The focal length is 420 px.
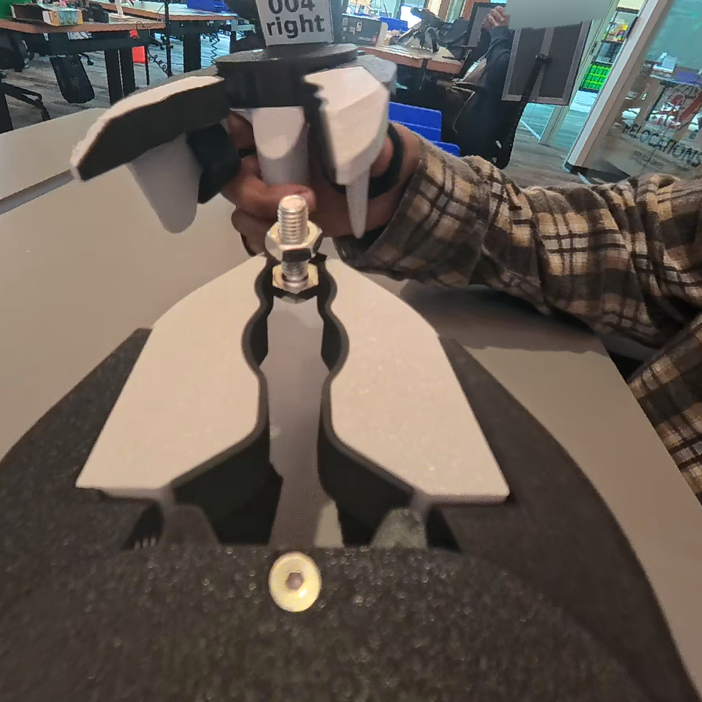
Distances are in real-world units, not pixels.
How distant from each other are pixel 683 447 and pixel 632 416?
40 millimetres

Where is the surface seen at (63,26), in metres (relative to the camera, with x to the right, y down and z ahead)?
(-1.325, -1.493, 1.595)

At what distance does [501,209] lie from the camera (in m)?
0.328

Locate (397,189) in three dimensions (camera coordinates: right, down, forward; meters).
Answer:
(0.031, -0.111, 0.278)

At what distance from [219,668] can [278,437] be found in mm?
207

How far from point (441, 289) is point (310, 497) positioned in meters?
0.254

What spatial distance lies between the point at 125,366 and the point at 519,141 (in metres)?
5.399

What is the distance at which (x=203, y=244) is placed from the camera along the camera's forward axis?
39.0 centimetres

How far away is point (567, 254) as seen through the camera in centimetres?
33.5

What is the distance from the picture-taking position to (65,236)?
35.2 cm

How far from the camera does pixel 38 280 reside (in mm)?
302

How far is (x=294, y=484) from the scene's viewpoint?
23.2cm

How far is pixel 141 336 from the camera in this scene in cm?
8.7

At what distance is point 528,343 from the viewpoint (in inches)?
14.77

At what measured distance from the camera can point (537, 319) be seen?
0.404m

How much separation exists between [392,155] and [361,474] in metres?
0.229

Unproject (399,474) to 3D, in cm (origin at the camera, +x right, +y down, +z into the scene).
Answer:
(0.7, 1.9, 7.0)
